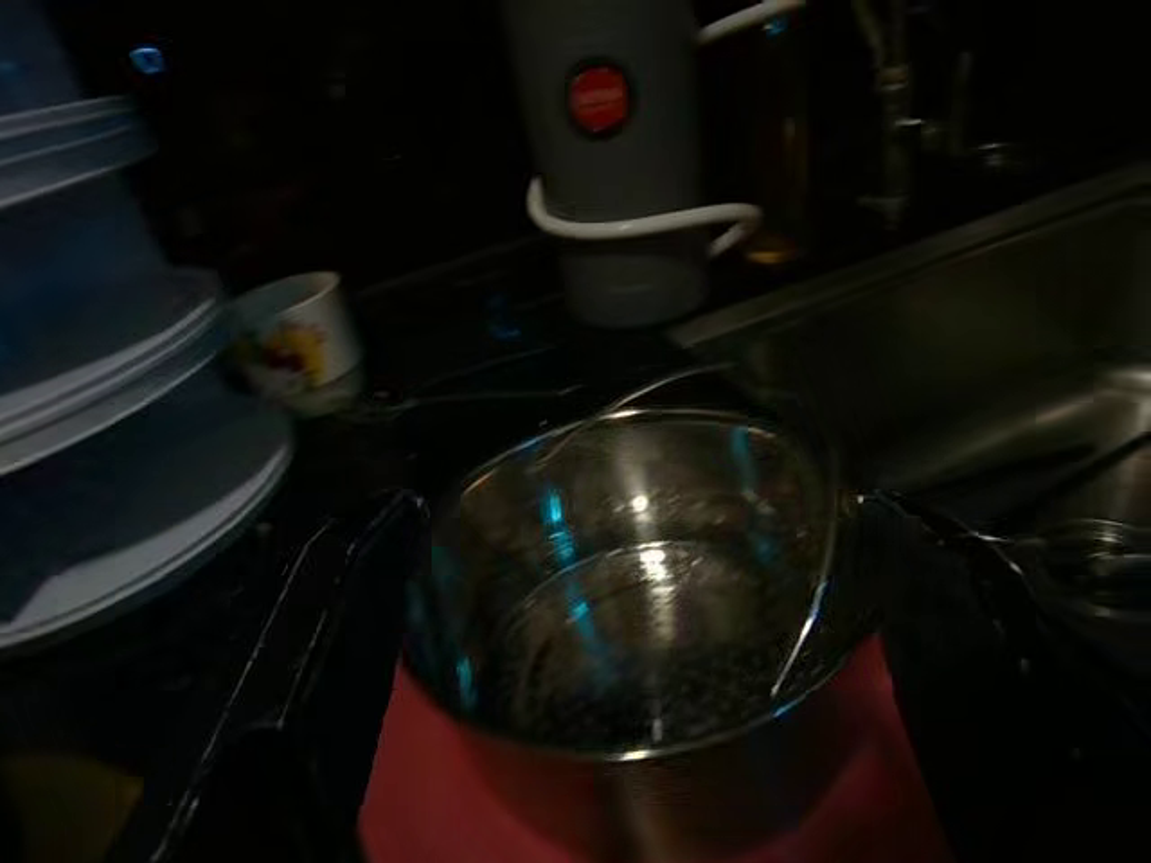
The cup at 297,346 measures 77 mm across.
